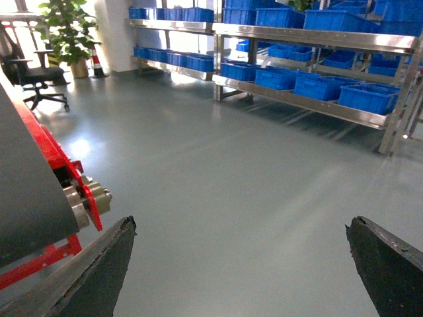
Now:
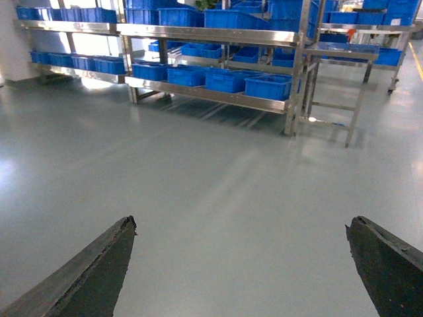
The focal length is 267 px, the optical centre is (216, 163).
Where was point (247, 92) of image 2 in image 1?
[341, 101]
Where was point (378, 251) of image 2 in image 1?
on the gripper
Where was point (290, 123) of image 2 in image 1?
[388, 141]
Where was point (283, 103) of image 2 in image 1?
[384, 117]
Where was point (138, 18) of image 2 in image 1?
[235, 18]
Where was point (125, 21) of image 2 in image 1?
[221, 21]
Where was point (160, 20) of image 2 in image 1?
[256, 20]
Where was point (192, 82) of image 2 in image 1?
[280, 85]
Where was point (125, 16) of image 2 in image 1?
[223, 15]
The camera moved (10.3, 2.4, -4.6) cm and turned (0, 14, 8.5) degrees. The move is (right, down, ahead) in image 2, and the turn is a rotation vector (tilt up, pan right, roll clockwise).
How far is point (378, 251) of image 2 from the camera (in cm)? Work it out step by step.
In image 1: it moves with the camera, so can't triangulate
Depth ≈ 8.4 cm
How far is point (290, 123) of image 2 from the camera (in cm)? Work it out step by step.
In image 1: (388, 141)
Lens distortion: small
Corrected for the turn = (388, 141) rotated by (0, -14, -8.5) degrees = (303, 126)
Disparity in x = 303 - 290 = 13 px
Pixels from centre = 303 - 216 = 87 px
Depth = (focal length · move right - pixels from centre · move ahead) / disparity = (267 · 10.3 - 87 · (-4.6)) / 13 = (2750.1 - (-400.2)) / 13 = 3150.3 / 13 = 242.3 cm
